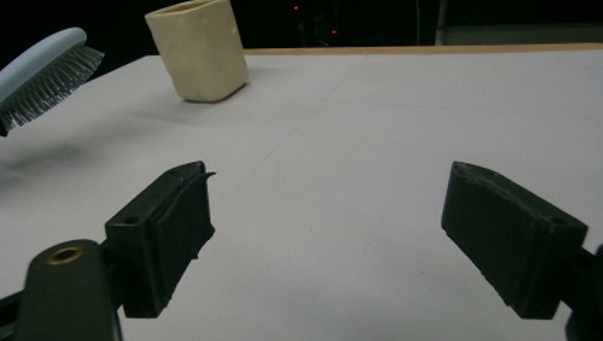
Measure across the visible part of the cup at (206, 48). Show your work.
Real size ~ 9.7 cm
Edges: (163, 63), (239, 38)
Size in the image = sqrt((239 - 163)**2 + (63 - 38)**2) = 80 px
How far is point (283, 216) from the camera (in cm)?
20.8
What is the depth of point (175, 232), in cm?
7.5
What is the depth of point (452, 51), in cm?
43.1
